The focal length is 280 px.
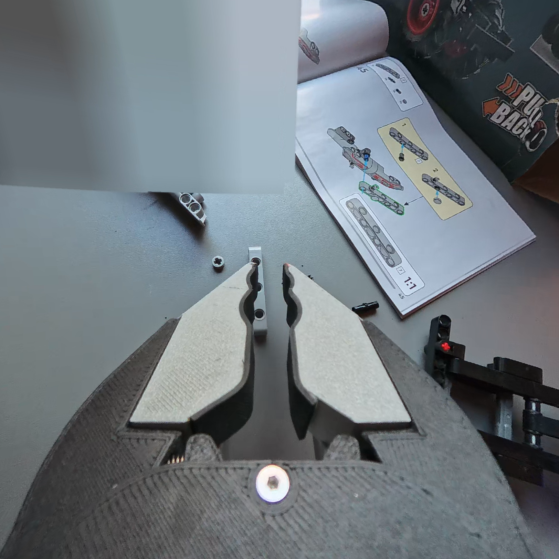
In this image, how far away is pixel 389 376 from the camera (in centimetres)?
7.5

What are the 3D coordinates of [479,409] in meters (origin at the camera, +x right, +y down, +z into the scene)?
(0.116, 0.076, 0.160)

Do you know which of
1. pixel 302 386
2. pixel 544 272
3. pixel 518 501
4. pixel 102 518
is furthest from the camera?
pixel 544 272

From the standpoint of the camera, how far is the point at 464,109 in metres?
0.230

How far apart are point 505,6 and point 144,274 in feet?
0.903

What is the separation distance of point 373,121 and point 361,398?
0.730 feet

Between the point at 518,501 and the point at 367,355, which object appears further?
the point at 518,501

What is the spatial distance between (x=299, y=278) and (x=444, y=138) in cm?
19.9

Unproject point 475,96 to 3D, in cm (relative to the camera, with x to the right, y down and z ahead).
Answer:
(14.6, -13.5, 21.9)

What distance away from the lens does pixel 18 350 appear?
0.469ft

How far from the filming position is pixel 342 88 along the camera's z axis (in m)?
0.228

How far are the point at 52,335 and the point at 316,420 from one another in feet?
0.511

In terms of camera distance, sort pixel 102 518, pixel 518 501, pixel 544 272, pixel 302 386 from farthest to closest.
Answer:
pixel 544 272 → pixel 518 501 → pixel 302 386 → pixel 102 518

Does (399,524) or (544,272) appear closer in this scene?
(399,524)

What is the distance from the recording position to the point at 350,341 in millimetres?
87

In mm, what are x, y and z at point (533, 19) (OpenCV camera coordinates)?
(149, -152, 176)

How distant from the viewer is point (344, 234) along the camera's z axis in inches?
7.54

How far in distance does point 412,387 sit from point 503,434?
120mm

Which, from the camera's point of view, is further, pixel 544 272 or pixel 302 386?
pixel 544 272

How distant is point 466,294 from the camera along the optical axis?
0.611 feet

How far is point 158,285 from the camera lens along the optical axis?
16.4cm

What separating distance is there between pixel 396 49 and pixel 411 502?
0.321 m

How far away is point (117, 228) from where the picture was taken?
0.571ft
